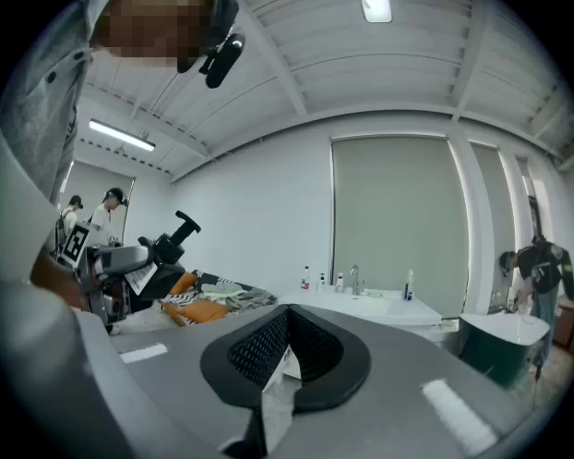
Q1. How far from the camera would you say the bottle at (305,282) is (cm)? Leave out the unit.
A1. 113.0

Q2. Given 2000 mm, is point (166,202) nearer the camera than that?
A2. No.

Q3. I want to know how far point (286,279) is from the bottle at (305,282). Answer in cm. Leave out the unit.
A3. 33.6

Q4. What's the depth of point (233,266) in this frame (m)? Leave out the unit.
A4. 1.755

